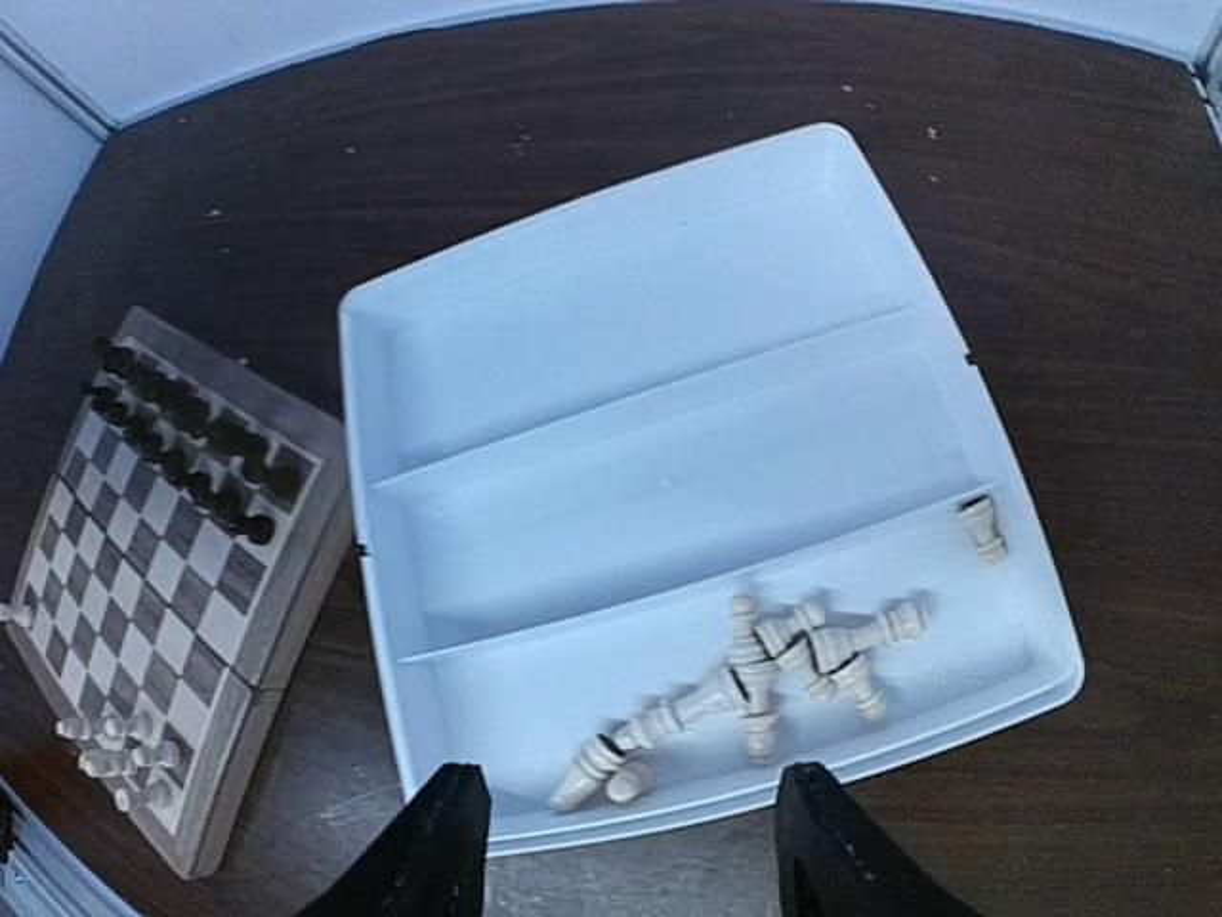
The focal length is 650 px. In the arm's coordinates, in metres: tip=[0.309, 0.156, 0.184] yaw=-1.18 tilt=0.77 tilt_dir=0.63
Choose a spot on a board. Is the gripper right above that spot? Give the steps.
Board: at (172, 619)
Going straight down, the gripper lands at: (725, 717)
Error right in the picture ≈ -0.298 m
Error up in the picture ≈ 0.034 m
Picture right, in the arm's axes = (cos(yaw), sin(yaw)) = (cos(-1.18), sin(-1.18)) = (0.381, -0.925)
Picture up, in the arm's axes = (-sin(yaw), cos(yaw)) = (0.925, 0.381)
Move = error right * picture right + error up * picture up = -0.298 * (0.381, -0.925) + 0.034 * (0.925, 0.381) = (-0.082, 0.289) m
Target = tip + move = (0.309, 0.156) + (-0.082, 0.289) = (0.227, 0.445) m
Distance to move = sqrt((-0.082)^2 + 0.289^2) = 0.300 m
Lined up (within 0.02 m)? 0.300 >= 0.02, so no
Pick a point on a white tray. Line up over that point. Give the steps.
White tray: at (684, 390)
Going straight down, the gripper lands at: (725, 717)
Error right in the picture ≈ -0.008 m
Error up in the picture ≈ 0.135 m
Picture right, in the arm's axes = (cos(yaw), sin(yaw)) = (cos(-1.18), sin(-1.18)) = (0.381, -0.925)
Picture up, in the arm's axes = (-sin(yaw), cos(yaw)) = (0.925, 0.381)
Move = error right * picture right + error up * picture up = -0.008 * (0.381, -0.925) + 0.135 * (0.925, 0.381) = (0.122, 0.059) m
Target = tip + move = (0.309, 0.156) + (0.122, 0.059) = (0.431, 0.215) m
Distance to move = sqrt(0.122^2 + 0.059^2) = 0.136 m
Lined up before the move (within 0.02 m)? 0.136 >= 0.02, so no
